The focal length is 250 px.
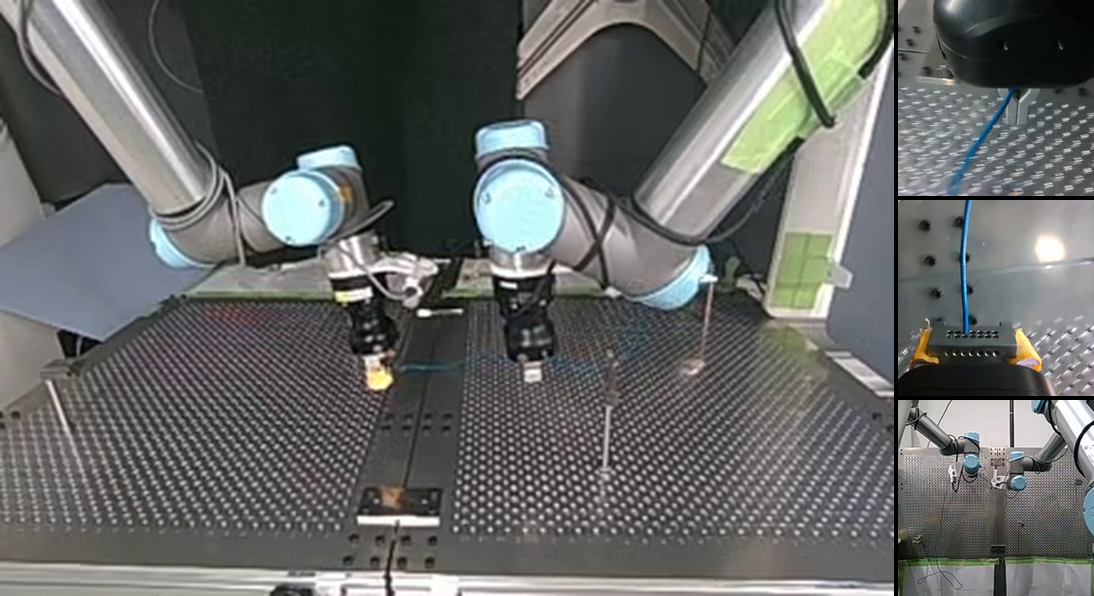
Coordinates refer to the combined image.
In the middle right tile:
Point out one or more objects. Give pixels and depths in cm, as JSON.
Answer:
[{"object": "dark connector", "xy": [972, 341], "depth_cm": 11.4}]

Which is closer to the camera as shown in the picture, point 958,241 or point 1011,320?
point 958,241

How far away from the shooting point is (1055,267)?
23.6 centimetres

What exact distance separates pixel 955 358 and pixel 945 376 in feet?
0.117

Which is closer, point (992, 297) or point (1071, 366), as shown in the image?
point (992, 297)

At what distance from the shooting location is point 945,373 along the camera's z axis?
7.8cm

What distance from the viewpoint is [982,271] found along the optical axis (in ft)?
0.743

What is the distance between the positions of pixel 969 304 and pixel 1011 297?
0.041 metres

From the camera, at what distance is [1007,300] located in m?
0.236

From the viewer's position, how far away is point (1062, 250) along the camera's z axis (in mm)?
234

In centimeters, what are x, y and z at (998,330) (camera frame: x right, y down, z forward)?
(0.1, 1.6, 12.4)

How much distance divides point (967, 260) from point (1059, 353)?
0.132m

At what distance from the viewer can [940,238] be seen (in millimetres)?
215

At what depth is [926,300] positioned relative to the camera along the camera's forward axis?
22.4 centimetres

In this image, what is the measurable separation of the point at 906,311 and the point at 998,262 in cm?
9.7

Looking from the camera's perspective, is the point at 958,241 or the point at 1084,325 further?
the point at 1084,325

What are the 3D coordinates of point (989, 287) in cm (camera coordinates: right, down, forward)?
(-0.6, -1.0, 23.1)

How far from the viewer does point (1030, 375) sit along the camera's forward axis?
0.081 meters
